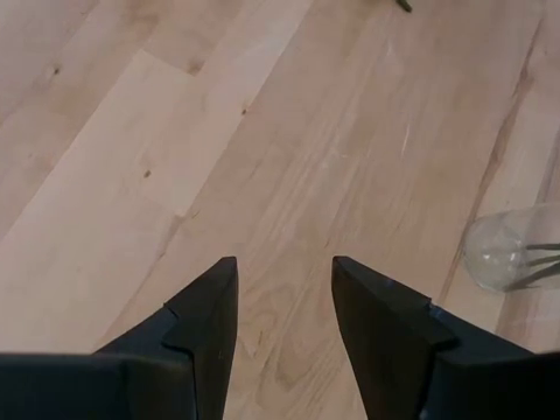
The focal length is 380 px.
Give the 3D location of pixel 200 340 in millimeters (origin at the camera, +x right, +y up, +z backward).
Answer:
(-13, -22, -62)

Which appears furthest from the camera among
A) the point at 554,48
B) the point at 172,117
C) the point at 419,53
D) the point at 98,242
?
the point at 554,48

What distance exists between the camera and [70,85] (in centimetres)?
26.2

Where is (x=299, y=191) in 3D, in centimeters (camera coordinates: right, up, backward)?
(1.4, 1.3, -28.0)

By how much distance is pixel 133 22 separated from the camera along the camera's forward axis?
0.283 meters

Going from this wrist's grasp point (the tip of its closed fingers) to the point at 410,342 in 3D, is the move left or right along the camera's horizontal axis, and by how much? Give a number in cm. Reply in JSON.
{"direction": "right", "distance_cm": 2.1}

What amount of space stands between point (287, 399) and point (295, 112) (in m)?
0.205

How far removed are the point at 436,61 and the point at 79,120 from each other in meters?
0.293

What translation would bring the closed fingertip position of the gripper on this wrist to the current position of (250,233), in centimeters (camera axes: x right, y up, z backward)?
(-2.2, 0.3, -15.6)

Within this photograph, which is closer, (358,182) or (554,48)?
(358,182)

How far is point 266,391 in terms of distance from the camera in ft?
0.801

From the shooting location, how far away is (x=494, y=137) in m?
0.328

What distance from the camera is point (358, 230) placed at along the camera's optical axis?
28.3 centimetres

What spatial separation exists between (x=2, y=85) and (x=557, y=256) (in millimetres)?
398

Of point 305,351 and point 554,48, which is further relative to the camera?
point 554,48

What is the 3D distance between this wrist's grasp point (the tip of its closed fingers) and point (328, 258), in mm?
168

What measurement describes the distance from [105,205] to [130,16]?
0.151 metres

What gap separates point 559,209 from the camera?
12.74 inches

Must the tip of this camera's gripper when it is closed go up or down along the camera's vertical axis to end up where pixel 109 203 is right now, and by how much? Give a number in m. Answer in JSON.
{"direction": "up", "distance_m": 0.025}

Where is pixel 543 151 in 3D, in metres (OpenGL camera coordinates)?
(0.221, 0.050, -0.335)

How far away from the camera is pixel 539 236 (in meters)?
0.315

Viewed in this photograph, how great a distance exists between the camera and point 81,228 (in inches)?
9.52

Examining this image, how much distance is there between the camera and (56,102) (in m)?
0.257

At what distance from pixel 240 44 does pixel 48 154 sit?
0.545 ft

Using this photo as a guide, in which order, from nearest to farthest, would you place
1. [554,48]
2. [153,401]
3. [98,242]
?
[153,401] < [98,242] < [554,48]

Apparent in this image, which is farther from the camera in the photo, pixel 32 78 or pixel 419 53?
pixel 419 53

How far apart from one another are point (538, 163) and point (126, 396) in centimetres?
37.8
